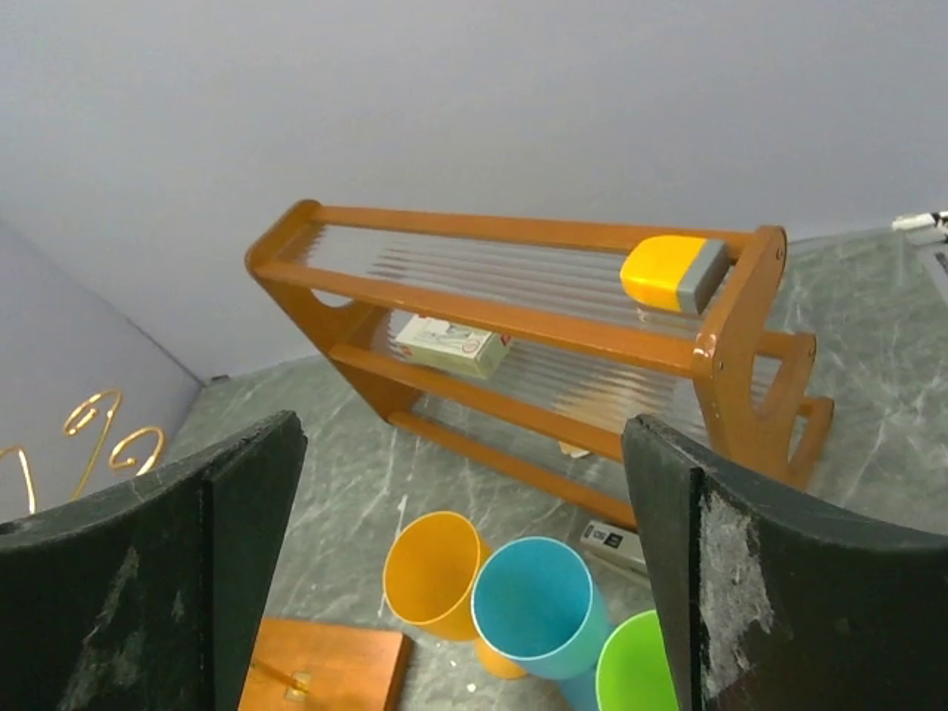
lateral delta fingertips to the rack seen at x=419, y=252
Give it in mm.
It comes to 54 mm to the left.

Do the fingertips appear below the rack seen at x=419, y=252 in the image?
Yes.

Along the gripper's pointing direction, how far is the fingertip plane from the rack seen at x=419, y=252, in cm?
It's 30.0 cm.

